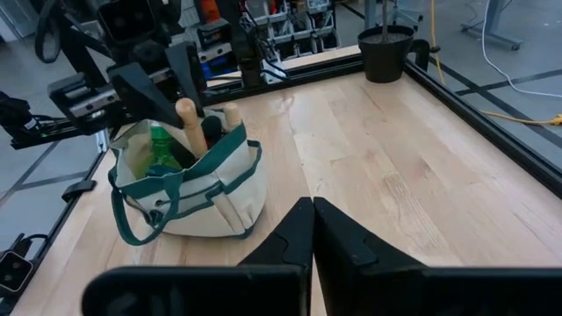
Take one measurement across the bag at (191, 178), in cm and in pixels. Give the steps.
Real size ≈ 17.8 cm
Edge pixels: (111, 185), (266, 173)
Size in the image = √((266 - 111)² + (185 - 173)²) = 155 px
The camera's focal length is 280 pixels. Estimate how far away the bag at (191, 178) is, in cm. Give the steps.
Depth = focal length × real size / size in the image = 280 × 17.8 / 155 = 32.2 cm
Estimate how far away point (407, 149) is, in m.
0.471
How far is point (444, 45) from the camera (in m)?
2.833
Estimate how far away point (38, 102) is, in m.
3.130
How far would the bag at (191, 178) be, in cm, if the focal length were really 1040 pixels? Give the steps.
Depth = focal length × real size / size in the image = 1040 × 17.8 / 155 = 119.4 cm
